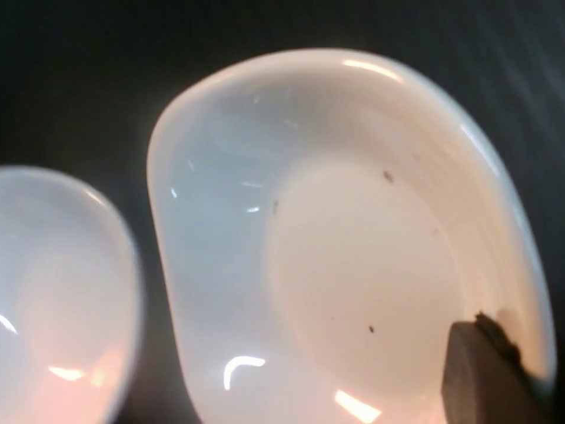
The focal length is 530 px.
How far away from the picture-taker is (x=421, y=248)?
0.478 feet

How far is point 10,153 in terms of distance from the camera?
25.6 cm

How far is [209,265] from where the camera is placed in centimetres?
17.6

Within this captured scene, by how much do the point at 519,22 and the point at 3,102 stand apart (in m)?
0.226

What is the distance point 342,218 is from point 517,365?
0.210ft

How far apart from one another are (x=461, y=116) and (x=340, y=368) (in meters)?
0.088

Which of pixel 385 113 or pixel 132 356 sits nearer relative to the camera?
pixel 385 113

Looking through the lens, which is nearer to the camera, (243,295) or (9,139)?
(243,295)

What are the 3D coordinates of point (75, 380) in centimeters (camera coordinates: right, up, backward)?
(-9.1, -7.4, -23.6)

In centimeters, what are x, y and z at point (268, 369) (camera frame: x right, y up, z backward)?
(-0.5, -5.0, -17.0)

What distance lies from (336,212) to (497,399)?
3.11 inches

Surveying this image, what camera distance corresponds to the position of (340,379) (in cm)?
16.2

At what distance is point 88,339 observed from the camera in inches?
9.28

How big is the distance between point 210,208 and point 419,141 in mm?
71

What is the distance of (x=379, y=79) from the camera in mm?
139

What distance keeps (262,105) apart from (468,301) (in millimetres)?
77

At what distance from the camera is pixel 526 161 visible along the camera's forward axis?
171 millimetres

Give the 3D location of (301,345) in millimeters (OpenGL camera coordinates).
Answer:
(6, -42, -167)

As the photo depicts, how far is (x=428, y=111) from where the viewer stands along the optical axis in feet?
0.439

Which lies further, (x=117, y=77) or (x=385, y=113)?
(x=117, y=77)

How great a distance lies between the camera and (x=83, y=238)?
9.28 inches
